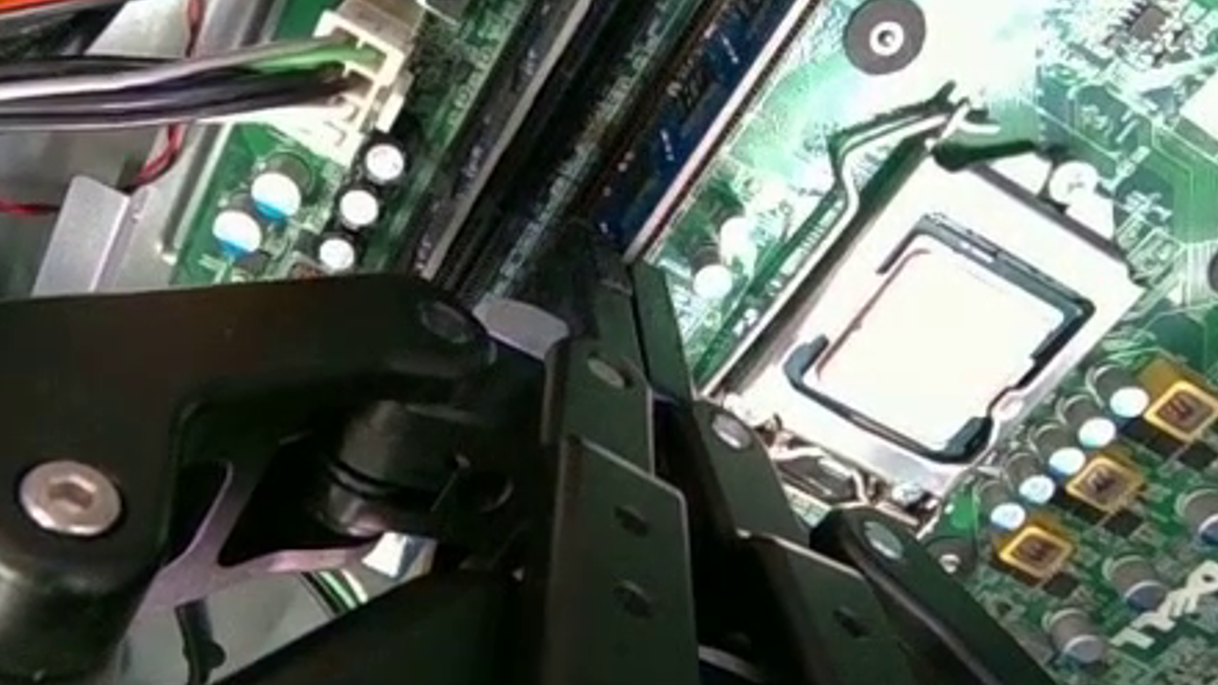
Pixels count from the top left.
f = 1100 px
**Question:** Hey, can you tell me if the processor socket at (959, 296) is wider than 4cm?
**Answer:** Yes.

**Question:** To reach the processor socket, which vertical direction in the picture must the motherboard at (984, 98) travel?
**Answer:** down

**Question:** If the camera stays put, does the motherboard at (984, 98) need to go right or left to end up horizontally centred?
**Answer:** left

